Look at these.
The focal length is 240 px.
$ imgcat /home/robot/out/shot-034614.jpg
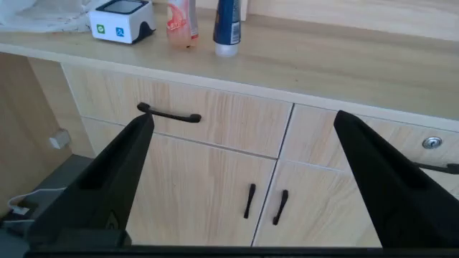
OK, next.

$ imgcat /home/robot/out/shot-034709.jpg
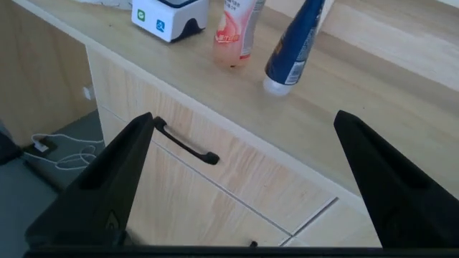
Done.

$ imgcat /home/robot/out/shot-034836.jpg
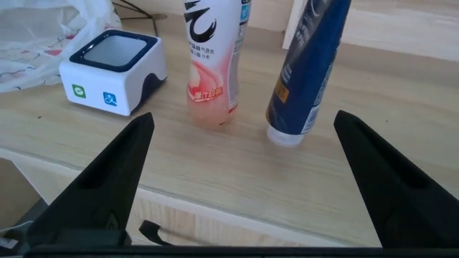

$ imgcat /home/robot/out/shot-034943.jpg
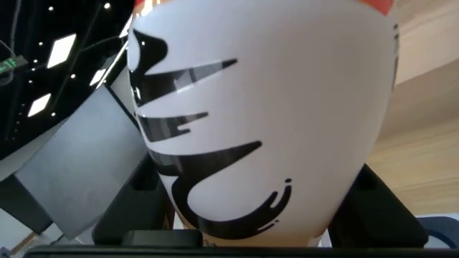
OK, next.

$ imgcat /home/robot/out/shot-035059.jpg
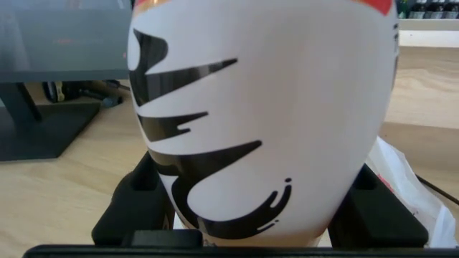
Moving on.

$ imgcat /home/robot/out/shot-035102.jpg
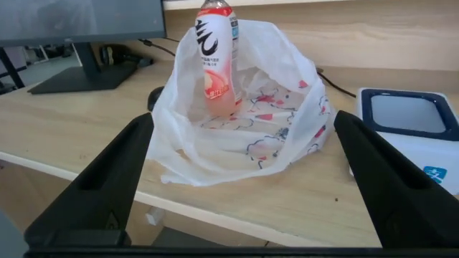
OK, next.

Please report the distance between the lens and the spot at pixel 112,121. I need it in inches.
18.3 inches.

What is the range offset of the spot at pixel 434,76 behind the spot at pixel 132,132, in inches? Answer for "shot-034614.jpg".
16.2 inches.

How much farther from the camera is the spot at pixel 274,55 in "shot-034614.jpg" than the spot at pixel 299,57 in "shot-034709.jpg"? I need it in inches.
7.6 inches.

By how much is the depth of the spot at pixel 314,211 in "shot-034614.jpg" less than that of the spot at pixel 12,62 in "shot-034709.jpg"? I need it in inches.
17.7 inches.

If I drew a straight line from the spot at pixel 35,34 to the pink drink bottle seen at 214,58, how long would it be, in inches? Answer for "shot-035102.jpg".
21.9 inches.

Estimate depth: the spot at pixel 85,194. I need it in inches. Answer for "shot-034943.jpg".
29.9 inches.

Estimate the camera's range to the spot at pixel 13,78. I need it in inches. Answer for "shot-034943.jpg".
108.1 inches.

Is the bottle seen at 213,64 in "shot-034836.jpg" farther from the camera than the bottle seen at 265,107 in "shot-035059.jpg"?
Yes.

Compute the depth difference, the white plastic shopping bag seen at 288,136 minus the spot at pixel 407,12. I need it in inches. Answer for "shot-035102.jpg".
-7.1 inches.

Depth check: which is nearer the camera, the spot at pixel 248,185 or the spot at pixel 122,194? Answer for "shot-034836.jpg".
The spot at pixel 122,194.

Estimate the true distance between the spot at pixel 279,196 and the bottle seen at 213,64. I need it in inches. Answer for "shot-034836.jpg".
6.3 inches.

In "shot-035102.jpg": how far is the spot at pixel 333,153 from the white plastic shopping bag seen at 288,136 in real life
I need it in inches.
2.6 inches.

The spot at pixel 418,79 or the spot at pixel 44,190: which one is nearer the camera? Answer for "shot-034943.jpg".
The spot at pixel 418,79.

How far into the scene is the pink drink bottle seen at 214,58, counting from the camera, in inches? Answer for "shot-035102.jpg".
15.1 inches.

